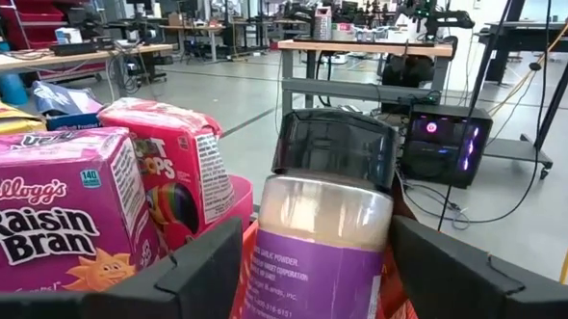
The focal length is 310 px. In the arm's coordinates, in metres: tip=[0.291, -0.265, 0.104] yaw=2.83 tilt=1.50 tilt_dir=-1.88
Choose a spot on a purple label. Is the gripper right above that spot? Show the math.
Purple label: at (294, 290)
Going straight down, the gripper lands at: (315, 228)
Offset right in the image ~ -0.008 m
Offset up in the image ~ -0.022 m
Image right, in the arm's axes = (cos(yaw), sin(yaw)) = (cos(2.83), sin(2.83)) = (-0.952, 0.307)
Image up, in the arm's axes = (-sin(yaw), cos(yaw)) = (-0.307, -0.952)
Move = offset right * image right + offset up * image up = -0.008 * (-0.952, 0.307) + (-0.022) * (-0.307, -0.952) = (0.014, 0.018) m
Target = tip + move = (0.291, -0.265) + (0.014, 0.018) = (0.305, -0.247) m
Length of the move = sqrt(0.014**2 + 0.018**2) = 0.023 m
Lined up (within 0.02 m)? 0.023 >= 0.02, so no
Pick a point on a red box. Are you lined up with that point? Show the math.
Red box: at (169, 173)
Going straight down, the gripper lands at: (315, 228)
Offset right in the image ~ -0.078 m
Offset up in the image ~ 0.074 m
Image right, in the arm's axes = (cos(yaw), sin(yaw)) = (cos(2.83), sin(2.83)) = (-0.952, 0.307)
Image up, in the arm's axes = (-sin(yaw), cos(yaw)) = (-0.307, -0.952)
Move = offset right * image right + offset up * image up = -0.078 * (-0.952, 0.307) + 0.074 * (-0.307, -0.952) = (0.052, -0.094) m
Target = tip + move = (0.291, -0.265) + (0.052, -0.094) = (0.343, -0.359) m
Length of the move = sqrt(0.052**2 + (-0.094)**2) = 0.107 m
Lined up (within 0.02 m)? 0.107 >= 0.02, so no
